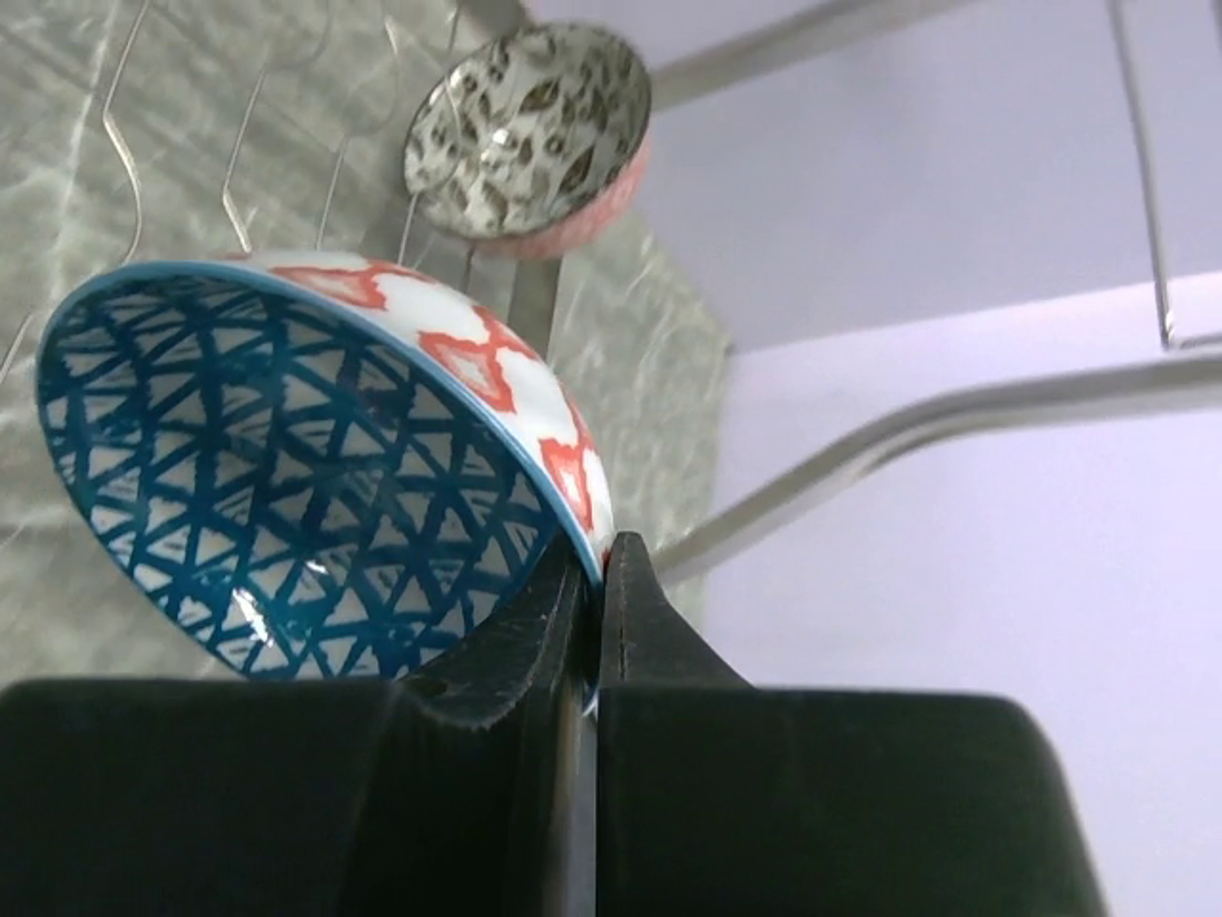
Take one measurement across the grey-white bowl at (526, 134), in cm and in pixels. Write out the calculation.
Physical span ≈ 12.2 cm
Edges: (420, 212), (635, 51)
Span in pixels = √((635 - 420)² + (212 - 51)²) = 269 px
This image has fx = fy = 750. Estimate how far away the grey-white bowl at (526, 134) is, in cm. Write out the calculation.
Distance from the camera = focal length · physical span / span in pixels = 750 · 12.2 / 269 = 34.0 cm
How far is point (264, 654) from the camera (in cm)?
17.4
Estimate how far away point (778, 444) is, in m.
0.709
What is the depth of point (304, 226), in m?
0.336
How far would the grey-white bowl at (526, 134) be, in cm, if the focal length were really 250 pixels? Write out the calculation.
Distance from the camera = focal length · physical span / span in pixels = 250 · 12.2 / 269 = 11.3 cm
